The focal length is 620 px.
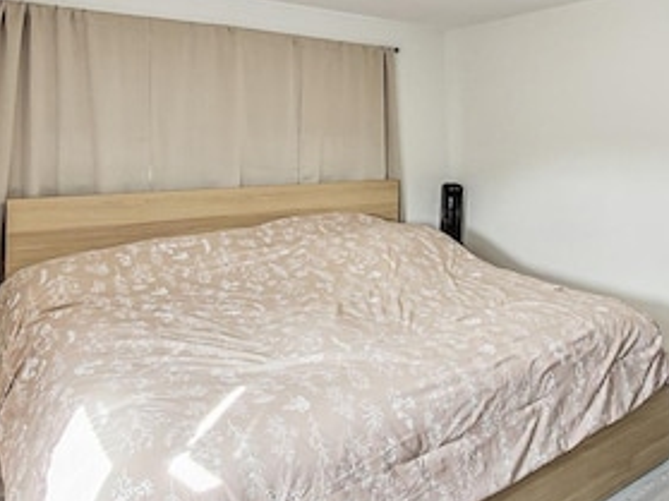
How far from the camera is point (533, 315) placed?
2430 mm

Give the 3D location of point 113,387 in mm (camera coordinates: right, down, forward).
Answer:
(-589, 366, 2030)

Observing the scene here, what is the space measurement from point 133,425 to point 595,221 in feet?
8.66

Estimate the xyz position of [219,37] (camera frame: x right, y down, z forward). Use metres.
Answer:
(-0.62, -1.23, 3.59)

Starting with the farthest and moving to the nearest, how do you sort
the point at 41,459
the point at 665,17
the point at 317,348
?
1. the point at 665,17
2. the point at 317,348
3. the point at 41,459

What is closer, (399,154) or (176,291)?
(176,291)

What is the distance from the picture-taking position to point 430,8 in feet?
12.0

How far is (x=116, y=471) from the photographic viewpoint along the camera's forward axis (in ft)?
5.31

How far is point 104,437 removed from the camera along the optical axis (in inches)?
68.9

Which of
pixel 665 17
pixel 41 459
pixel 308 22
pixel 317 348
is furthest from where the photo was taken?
pixel 308 22

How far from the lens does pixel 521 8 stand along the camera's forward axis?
3.51 m

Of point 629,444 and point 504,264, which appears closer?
point 629,444

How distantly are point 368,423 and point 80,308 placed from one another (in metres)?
1.55

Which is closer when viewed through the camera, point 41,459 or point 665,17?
point 41,459

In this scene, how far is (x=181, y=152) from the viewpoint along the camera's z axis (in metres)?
3.63

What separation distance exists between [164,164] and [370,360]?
197cm

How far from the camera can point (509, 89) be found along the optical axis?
3875 mm

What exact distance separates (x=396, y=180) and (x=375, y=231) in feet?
2.61

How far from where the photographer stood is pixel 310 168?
13.0ft

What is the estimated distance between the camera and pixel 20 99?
3.30 m

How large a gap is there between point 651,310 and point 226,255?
224 centimetres

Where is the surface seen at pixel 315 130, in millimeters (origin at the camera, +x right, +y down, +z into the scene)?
(-92, -768, 3931)

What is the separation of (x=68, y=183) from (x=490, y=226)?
2.50 meters
